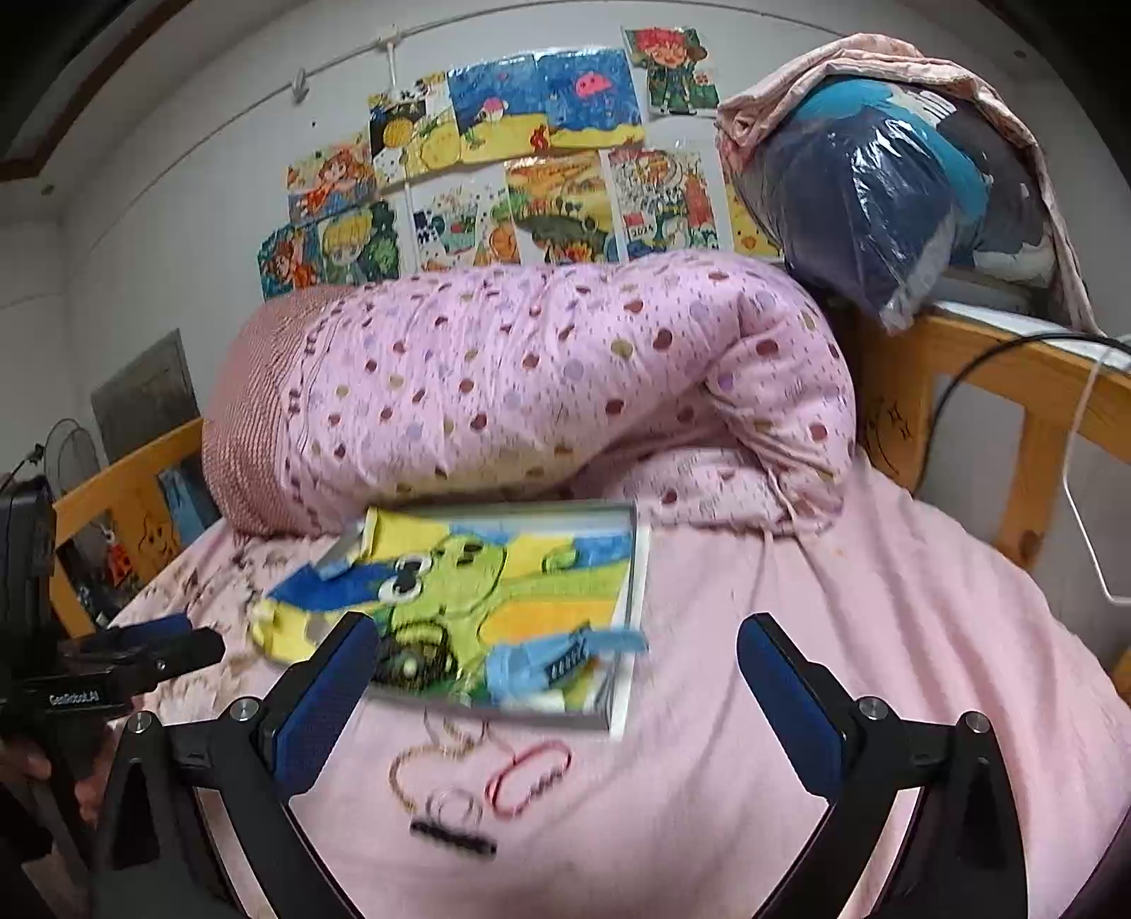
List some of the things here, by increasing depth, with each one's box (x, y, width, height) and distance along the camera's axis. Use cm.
1. black hair clip: [410, 818, 88, 42], 18.5 cm
2. gold bracelet: [388, 711, 102, 105], 26.0 cm
3. colorful drawing: [250, 510, 383, 192], 41.7 cm
4. pink polka dot quilt: [205, 252, 650, 283], 42.5 cm
5. colorful drawing: [287, 132, 90, 94], 88.8 cm
6. colorful drawing: [609, 148, 110, 112], 94.7 cm
7. colorful drawing: [506, 151, 113, 113], 95.7 cm
8. colorful drawing: [725, 176, 56, 82], 97.0 cm
9. colorful drawing: [414, 185, 105, 86], 97.8 cm
10. colorful drawing: [317, 201, 82, 84], 98.8 cm
11. colorful drawing: [258, 226, 65, 74], 98.9 cm

